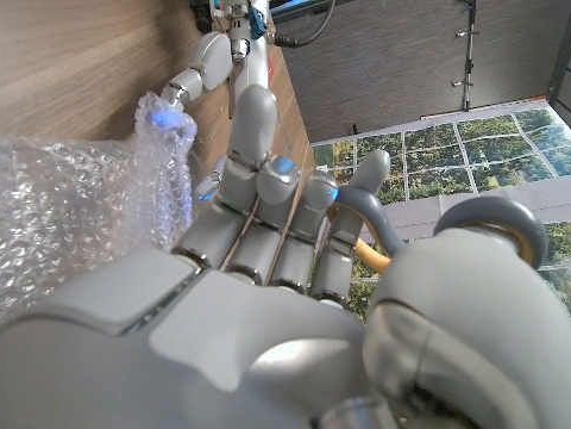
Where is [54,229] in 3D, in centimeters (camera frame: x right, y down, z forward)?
(-17.3, 1.1, 23.2)

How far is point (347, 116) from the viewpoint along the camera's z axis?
2045 mm

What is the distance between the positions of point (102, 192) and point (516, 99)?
242.3cm

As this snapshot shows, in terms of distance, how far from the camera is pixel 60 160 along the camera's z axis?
0.805 feet

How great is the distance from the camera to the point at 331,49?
5.943 feet

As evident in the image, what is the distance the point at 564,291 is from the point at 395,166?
0.593 metres

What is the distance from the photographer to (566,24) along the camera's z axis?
1.396m

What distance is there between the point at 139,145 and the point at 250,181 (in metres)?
0.181

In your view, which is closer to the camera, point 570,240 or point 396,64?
point 570,240

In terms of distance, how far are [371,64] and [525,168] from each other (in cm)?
140.0

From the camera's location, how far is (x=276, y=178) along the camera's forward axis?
0.095 meters

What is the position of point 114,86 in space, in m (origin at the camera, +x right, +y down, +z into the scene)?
(-0.172, -0.121, 0.308)

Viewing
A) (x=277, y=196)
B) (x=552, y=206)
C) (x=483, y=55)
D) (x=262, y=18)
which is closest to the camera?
(x=277, y=196)

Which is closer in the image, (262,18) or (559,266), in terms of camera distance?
(262,18)

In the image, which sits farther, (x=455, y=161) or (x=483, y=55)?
(x=483, y=55)

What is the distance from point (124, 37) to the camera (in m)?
0.328

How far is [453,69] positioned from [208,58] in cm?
201.9

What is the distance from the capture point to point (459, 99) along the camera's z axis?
1778 millimetres

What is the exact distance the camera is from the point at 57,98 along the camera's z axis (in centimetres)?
25.9

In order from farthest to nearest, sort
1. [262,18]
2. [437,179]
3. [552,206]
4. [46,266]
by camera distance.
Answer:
[437,179]
[552,206]
[262,18]
[46,266]

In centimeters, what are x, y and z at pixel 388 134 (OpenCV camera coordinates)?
(44.3, -31.7, 108.1)

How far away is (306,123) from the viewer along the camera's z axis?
2162 millimetres

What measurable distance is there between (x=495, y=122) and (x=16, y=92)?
1.185 m
